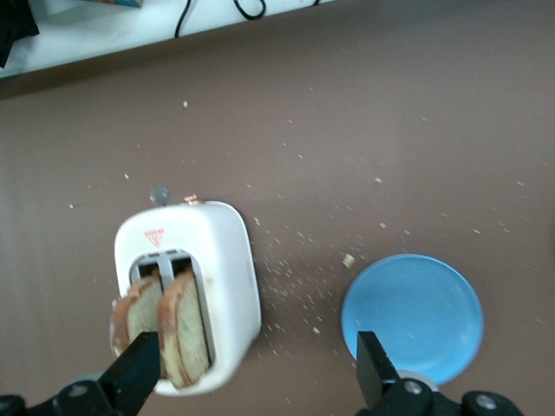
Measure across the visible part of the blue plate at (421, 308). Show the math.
True span ≈ 20.0 cm
Edge pixels: (347, 292), (481, 336)
Span in pixels = √((481 − 347)² + (336 − 292)²) = 141 px
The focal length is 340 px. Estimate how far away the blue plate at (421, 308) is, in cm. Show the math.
Distance from the camera = focal length × true span / span in pixels = 340 × 20.0 / 141 = 48.2 cm
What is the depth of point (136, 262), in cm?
39.2
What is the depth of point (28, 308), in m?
0.589
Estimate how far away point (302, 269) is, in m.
0.529
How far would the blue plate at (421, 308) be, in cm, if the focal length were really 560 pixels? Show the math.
Distance from the camera = focal length × true span / span in pixels = 560 × 20.0 / 141 = 79.4 cm
